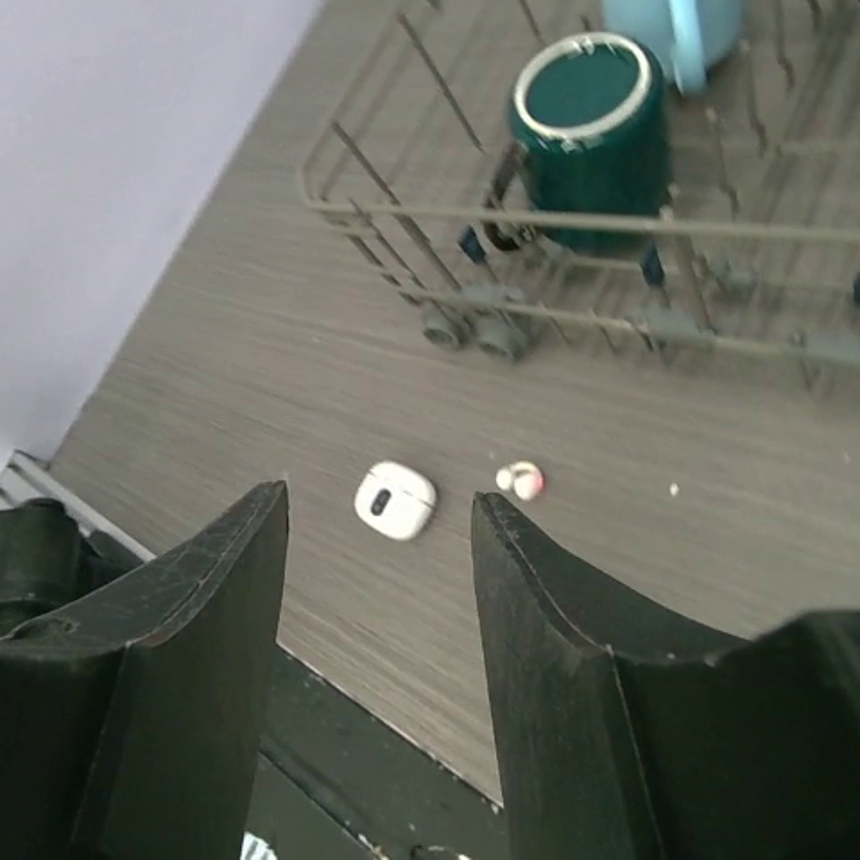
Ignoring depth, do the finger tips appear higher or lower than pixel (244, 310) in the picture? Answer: lower
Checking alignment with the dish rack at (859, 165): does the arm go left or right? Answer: right
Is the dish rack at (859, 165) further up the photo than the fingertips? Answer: yes
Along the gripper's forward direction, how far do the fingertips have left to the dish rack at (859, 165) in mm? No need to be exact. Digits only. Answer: 279
